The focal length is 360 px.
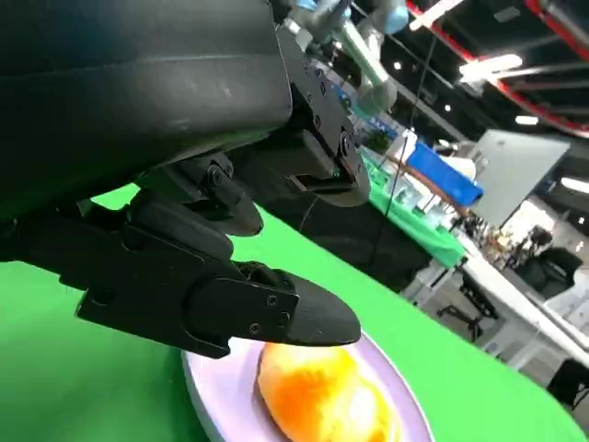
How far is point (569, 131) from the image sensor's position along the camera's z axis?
575.7 centimetres

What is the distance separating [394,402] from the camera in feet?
0.93

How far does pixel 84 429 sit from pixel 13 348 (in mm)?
49

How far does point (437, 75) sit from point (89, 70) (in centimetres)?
646.1

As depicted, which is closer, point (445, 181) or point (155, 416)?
point (155, 416)

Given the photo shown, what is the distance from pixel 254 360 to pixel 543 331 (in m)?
1.15

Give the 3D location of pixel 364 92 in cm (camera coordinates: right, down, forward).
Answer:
(29.1, -58.0, 161.0)

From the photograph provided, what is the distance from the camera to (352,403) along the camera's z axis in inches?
8.02

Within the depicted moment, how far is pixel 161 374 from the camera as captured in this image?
0.19 metres

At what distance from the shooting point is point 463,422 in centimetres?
36.1

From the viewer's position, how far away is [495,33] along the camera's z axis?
16.147ft

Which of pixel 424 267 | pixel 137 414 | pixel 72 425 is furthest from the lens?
pixel 424 267

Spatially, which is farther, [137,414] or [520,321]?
[520,321]

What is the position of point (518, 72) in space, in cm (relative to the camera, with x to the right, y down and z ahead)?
(324.7, -223.4, 531.4)

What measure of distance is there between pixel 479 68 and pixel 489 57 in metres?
0.20

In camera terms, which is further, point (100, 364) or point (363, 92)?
point (363, 92)

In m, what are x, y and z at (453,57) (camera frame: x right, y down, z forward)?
(2.403, -2.588, 5.621)

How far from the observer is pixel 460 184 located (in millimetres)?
1040

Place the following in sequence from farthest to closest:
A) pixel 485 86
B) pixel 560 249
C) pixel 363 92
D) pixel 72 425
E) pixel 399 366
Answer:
1. pixel 485 86
2. pixel 560 249
3. pixel 363 92
4. pixel 399 366
5. pixel 72 425

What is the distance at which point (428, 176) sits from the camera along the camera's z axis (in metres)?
1.08

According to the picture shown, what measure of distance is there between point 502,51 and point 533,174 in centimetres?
510.9

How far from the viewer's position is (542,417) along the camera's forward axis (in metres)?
0.52

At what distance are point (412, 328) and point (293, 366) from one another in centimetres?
34.0
